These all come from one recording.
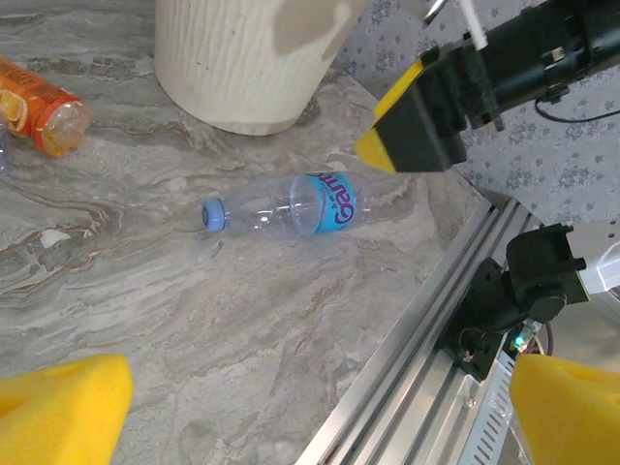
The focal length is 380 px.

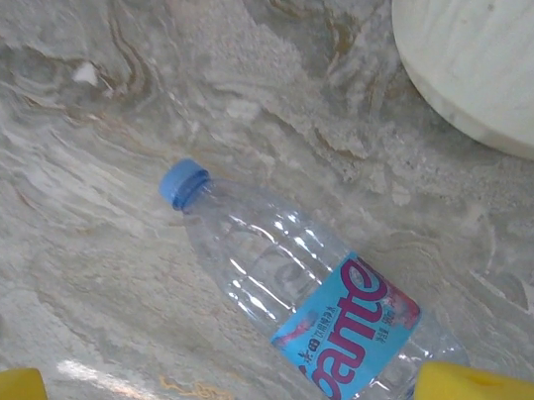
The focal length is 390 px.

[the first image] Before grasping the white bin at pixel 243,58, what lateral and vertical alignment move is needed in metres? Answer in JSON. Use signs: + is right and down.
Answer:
{"right_m": -0.083, "down_m": -0.066}
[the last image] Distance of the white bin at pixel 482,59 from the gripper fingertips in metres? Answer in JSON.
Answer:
{"estimate_m": 0.193}
